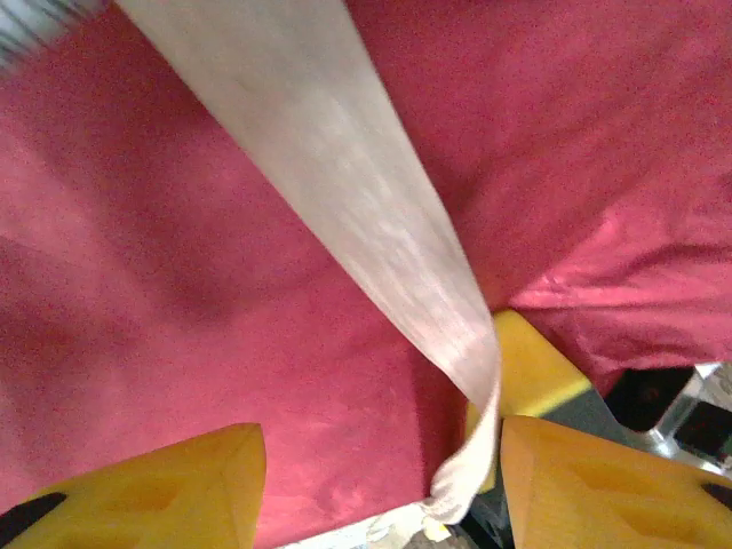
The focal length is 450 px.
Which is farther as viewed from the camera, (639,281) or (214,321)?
(639,281)

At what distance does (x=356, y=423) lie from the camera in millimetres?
140

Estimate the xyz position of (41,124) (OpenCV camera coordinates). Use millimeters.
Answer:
(-48, -22, 65)

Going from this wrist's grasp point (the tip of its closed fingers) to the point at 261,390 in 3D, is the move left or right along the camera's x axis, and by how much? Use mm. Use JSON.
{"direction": "left", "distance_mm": 31}

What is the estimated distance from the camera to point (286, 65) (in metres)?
0.065

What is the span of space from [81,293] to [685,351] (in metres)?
0.197

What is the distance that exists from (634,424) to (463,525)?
0.089 meters

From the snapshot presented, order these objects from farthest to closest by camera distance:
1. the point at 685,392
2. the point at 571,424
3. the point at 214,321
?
the point at 685,392
the point at 571,424
the point at 214,321

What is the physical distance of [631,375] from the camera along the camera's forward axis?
210 mm

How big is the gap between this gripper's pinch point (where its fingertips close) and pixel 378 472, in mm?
67

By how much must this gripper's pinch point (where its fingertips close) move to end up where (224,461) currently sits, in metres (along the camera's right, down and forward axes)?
(-0.026, -0.004, -0.021)

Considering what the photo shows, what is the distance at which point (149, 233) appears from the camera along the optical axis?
0.271 ft

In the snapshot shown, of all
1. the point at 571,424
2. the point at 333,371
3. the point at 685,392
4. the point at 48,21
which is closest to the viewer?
the point at 48,21

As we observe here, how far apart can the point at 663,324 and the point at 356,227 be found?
136 millimetres

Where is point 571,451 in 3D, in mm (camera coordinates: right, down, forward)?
(33, 29, 73)

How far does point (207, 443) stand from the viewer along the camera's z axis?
81 mm

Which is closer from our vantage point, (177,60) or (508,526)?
(177,60)

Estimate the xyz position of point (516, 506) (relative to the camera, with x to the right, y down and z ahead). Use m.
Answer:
(0.027, 0.042, 0.081)

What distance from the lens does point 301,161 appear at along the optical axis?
0.076 meters

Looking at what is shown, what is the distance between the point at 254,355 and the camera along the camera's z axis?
4.40 inches

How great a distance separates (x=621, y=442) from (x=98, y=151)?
7.23 inches

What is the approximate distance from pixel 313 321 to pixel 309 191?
42mm

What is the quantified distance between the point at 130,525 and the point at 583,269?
138mm

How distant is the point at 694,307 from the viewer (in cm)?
15.7

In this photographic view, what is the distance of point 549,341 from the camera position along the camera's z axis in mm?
164

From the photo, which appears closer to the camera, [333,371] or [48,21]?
[48,21]

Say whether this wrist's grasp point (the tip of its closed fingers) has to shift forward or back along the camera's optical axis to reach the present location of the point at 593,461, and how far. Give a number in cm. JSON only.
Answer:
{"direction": "back", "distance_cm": 2.3}
